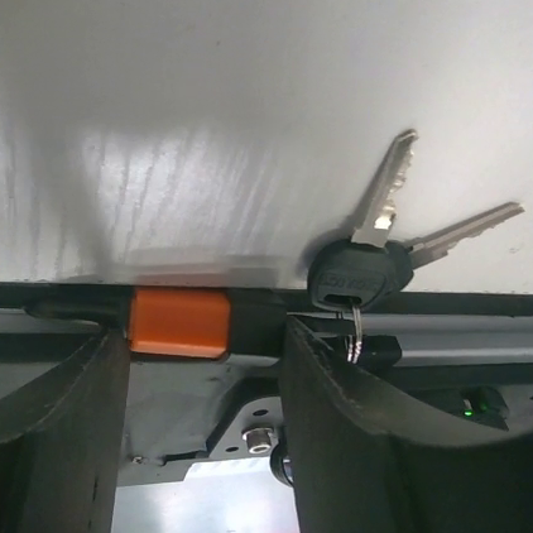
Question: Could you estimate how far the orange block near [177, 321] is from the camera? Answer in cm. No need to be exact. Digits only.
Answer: 13

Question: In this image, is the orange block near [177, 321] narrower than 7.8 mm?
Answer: no

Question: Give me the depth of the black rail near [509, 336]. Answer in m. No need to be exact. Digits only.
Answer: 0.22

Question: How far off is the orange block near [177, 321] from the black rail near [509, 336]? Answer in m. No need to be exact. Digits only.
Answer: 0.16

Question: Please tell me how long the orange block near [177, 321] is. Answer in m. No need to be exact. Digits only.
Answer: 0.03

